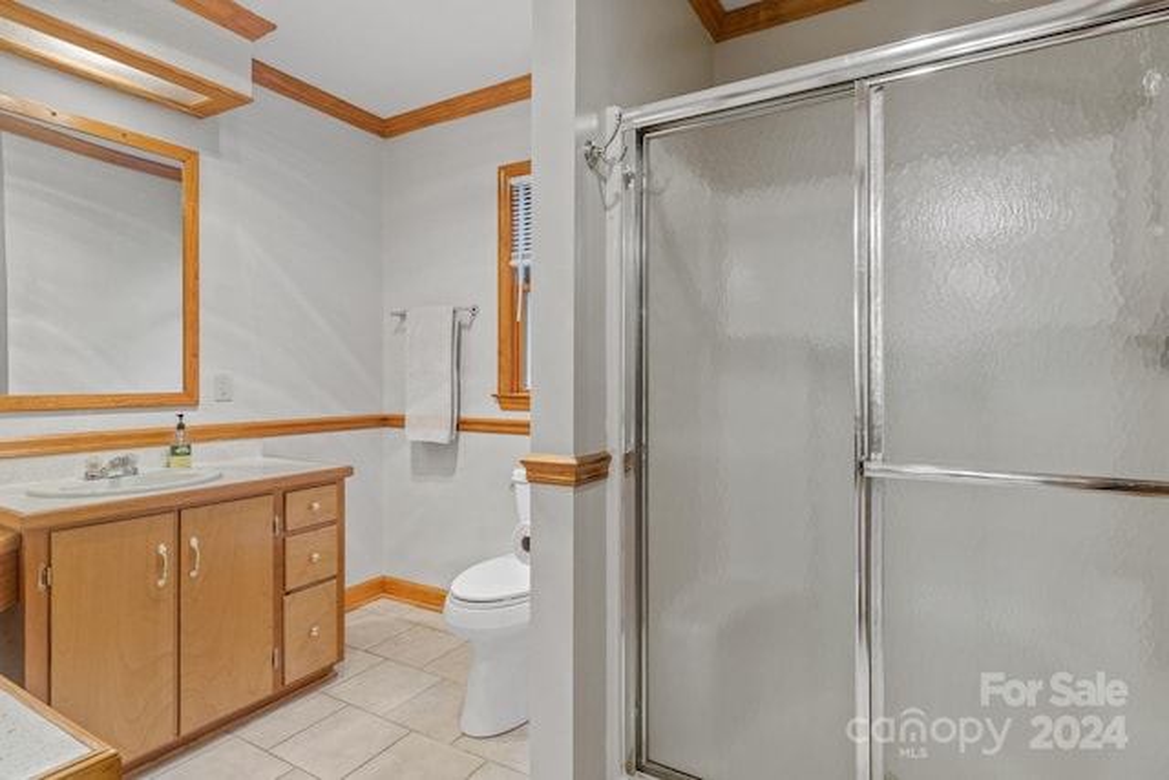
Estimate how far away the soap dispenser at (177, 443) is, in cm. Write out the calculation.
Edges: (182, 413), (177, 468)
Physical span ≈ 20.3 cm
Apparent span = sqrt((182 - 177)^2 + (468 - 413)^2) = 55 px
Focal length ≈ 620 px
Distance = focal length * physical span / apparent span = 620 * 20.3 / 55 = 228.8 cm
